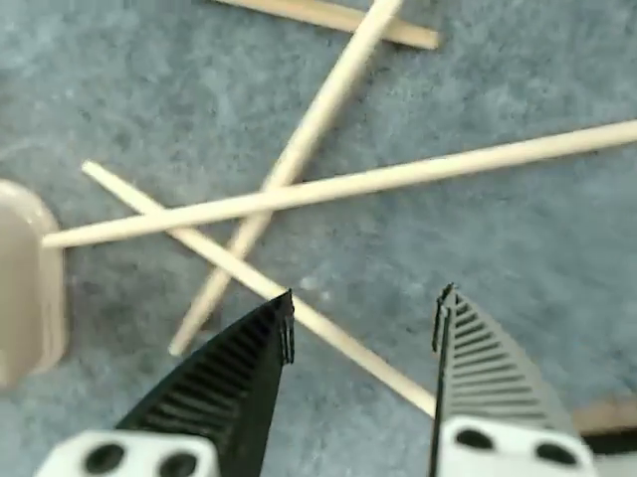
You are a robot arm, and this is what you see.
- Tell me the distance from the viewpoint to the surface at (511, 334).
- approximately 14.2cm
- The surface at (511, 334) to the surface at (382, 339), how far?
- approximately 4.0cm
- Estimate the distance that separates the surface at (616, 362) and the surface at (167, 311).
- approximately 14.6cm
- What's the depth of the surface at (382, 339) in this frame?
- approximately 14.7cm
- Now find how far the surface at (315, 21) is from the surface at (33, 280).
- approximately 11.7cm
